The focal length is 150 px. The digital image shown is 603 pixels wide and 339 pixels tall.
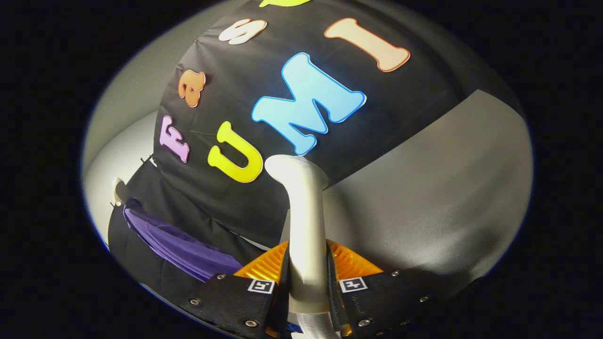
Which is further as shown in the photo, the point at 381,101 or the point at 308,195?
the point at 381,101

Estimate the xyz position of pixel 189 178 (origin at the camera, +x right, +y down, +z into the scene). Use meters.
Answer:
(-0.787, 0.020, 0.815)

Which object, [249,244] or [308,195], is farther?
[249,244]

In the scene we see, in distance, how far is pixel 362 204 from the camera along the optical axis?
218 millimetres

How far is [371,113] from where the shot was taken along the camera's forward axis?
43.6 cm

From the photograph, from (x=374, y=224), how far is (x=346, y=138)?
1.361 feet

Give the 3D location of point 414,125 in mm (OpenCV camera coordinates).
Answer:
(370, -196, 413)

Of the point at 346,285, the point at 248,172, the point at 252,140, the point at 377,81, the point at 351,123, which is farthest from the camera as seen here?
the point at 248,172

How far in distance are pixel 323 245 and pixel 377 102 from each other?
0.492 m

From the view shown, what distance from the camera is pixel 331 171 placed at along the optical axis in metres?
0.625

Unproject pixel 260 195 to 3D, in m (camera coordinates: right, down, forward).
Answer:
(-0.248, 0.124, 0.797)

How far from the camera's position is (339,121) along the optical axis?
48.6cm

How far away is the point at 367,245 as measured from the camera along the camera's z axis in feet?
0.541

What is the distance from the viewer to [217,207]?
2.948 feet

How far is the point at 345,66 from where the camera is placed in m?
0.352

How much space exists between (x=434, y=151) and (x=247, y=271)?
0.833 feet

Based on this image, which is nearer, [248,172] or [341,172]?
[341,172]

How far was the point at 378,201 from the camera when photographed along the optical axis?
0.636 feet

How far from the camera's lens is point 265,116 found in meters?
0.536

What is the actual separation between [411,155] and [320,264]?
20.2cm

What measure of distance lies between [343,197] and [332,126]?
34.2cm

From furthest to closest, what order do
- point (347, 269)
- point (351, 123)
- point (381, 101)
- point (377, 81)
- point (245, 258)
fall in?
point (245, 258), point (351, 123), point (381, 101), point (377, 81), point (347, 269)

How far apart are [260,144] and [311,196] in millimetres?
541
